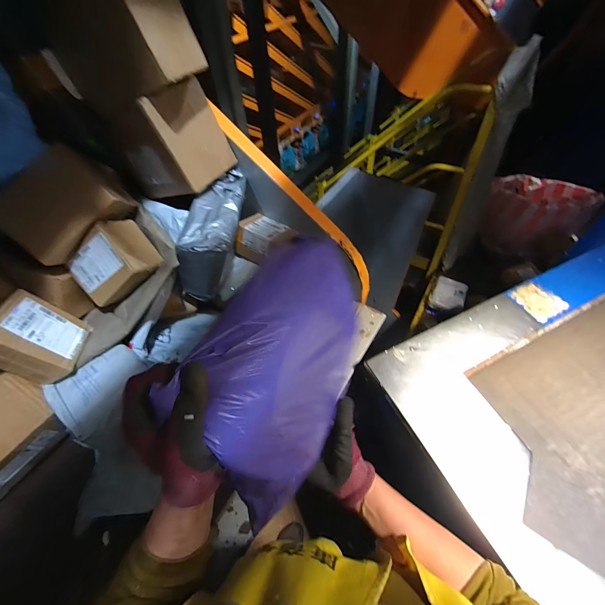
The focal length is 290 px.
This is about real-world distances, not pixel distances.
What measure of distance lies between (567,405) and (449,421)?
22.6 cm

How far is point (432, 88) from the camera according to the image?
176.1 cm

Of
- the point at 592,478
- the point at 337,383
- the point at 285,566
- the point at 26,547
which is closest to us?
the point at 285,566

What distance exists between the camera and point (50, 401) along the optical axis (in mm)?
545

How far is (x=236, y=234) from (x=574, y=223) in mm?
1850

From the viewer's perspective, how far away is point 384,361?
0.599 m

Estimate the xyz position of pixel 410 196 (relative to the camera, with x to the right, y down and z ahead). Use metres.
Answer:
(0.544, -0.534, 1.459)

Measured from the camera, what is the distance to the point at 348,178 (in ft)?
4.414

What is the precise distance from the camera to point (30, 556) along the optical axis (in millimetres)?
539

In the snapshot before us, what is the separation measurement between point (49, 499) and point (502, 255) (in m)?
2.185

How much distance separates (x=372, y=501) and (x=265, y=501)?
0.508ft

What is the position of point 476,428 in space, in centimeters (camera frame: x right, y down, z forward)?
(32.2, 23.3, 53.4)

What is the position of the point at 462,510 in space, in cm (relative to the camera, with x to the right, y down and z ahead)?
(24.6, 32.0, 44.4)

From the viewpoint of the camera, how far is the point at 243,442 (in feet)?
0.812

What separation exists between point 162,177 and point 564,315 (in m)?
0.944

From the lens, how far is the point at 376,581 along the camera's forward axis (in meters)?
0.273

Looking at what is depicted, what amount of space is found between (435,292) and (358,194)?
69.2 cm

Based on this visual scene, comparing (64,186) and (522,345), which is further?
(522,345)

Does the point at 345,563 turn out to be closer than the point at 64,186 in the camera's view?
Yes

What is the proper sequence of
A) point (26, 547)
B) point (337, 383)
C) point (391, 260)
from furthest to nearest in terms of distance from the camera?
point (391, 260), point (26, 547), point (337, 383)

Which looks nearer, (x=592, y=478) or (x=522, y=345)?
(x=592, y=478)

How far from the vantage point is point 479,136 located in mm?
1232

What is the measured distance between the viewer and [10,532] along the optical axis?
56.3cm
